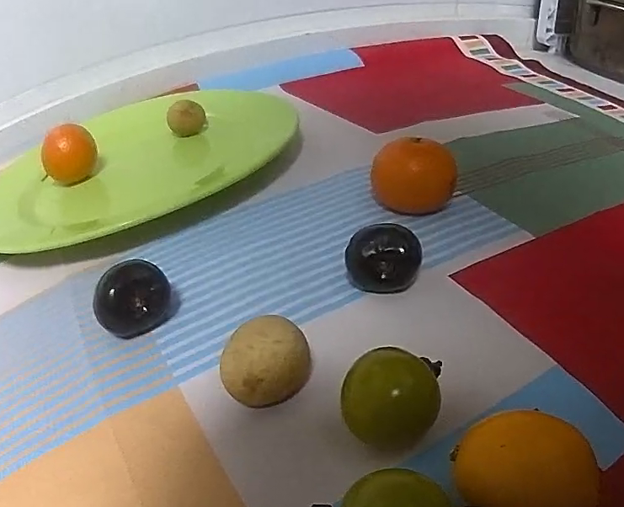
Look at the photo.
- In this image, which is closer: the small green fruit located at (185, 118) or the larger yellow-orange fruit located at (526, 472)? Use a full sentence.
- Of the small green fruit located at (185, 118) and the larger yellow-orange fruit located at (526, 472), the one in front from the camera's view is the larger yellow-orange fruit.
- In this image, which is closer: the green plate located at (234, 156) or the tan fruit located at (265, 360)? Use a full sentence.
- Of the green plate located at (234, 156) and the tan fruit located at (265, 360), the one in front from the camera's view is the tan fruit.
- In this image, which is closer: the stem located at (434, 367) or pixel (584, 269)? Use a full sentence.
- Of the stem located at (434, 367) and pixel (584, 269), the one in front from the camera's view is the stem located at (434, 367).
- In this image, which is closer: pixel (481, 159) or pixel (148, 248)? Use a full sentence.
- Of pixel (481, 159) and pixel (148, 248), the one in front from the camera's view is pixel (148, 248).
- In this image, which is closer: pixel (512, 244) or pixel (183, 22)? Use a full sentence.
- Of pixel (512, 244) and pixel (183, 22), the one in front from the camera's view is pixel (512, 244).
